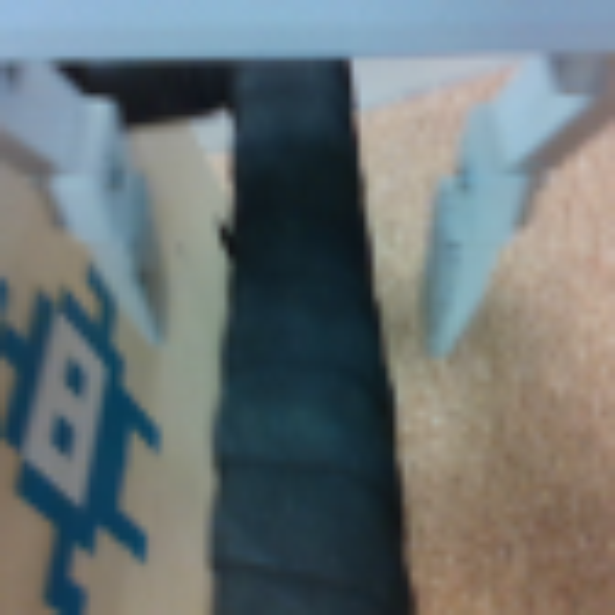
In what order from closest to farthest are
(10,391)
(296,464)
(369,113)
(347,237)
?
(296,464)
(347,237)
(10,391)
(369,113)

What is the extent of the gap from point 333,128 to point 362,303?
0.131ft

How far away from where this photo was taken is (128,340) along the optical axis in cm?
20.8

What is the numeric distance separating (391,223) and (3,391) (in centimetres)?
18.4

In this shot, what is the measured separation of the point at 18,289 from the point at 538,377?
0.577 ft

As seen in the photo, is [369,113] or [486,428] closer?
[486,428]

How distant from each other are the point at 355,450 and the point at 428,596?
14.8 centimetres

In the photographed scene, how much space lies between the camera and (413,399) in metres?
0.28

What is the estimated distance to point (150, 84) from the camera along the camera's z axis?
0.629 feet

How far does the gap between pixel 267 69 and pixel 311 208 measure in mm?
41

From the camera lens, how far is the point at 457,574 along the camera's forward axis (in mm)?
239

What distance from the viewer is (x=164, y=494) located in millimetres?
211

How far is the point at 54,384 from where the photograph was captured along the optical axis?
0.565 feet

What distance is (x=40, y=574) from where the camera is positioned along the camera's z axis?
0.508 feet

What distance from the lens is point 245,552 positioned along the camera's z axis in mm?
101

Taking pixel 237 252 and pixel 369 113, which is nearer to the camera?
pixel 237 252

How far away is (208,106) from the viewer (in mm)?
193

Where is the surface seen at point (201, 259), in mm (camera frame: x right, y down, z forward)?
(-41, -17, 275)

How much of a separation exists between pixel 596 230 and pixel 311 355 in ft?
0.67

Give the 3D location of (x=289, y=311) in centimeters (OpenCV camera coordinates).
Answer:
(-0.4, 0.0, 12.2)

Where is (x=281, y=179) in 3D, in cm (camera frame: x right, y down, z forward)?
(-0.6, -2.3, 13.9)

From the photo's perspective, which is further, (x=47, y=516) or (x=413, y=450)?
(x=413, y=450)

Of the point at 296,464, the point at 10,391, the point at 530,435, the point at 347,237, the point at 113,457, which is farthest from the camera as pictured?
the point at 530,435
